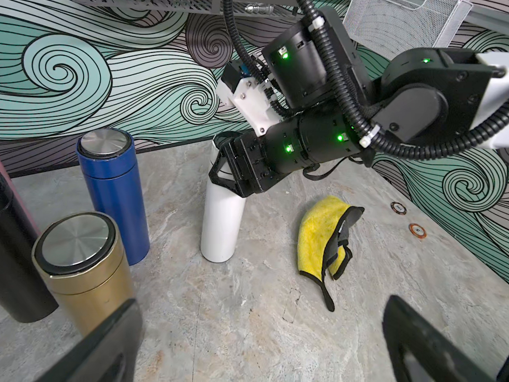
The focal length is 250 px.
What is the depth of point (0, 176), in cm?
25.8
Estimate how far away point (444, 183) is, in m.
0.689
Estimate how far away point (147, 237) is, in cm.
43.7
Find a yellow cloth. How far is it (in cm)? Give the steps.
Location: (323, 251)
Edge pixels: (298, 244), (350, 258)
Size in the image = √((350 - 298)² + (258 - 244)²) = 54 px
Real size ≈ 10.4 cm
Depth = focal length · real size / size in the image = 250 · 10.4 / 54 = 48.1 cm
